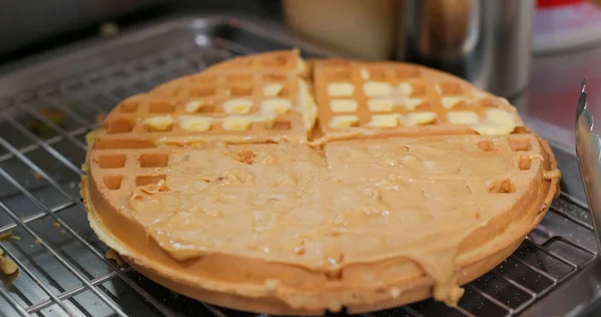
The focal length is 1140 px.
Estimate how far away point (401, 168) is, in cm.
43.4
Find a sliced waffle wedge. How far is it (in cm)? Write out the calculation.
Pixel: (404, 101)
Edges: (316, 91), (518, 117)
Size in pixels = sqrt((518 - 316)^2 + (117 - 91)^2) = 204 px
Physical size: about 8.7 cm
Depth = focal length * physical size / size in pixels = 1140 * 8.7 / 204 = 48.6 cm
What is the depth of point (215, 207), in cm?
41.3
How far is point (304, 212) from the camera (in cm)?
41.0
